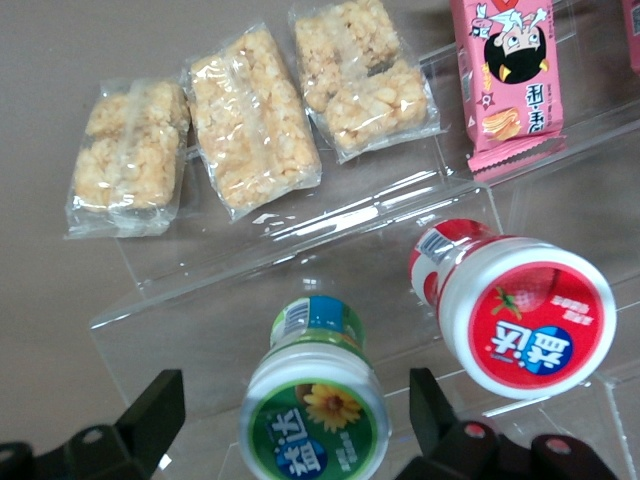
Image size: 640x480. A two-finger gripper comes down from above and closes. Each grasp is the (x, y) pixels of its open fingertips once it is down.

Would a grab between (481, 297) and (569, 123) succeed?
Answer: No

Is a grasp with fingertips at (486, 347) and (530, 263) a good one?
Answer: No

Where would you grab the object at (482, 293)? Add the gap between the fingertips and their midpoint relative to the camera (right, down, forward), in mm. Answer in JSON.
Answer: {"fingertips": [[437, 372], [556, 221]], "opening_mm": 77, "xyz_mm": [70, 24, 156]}

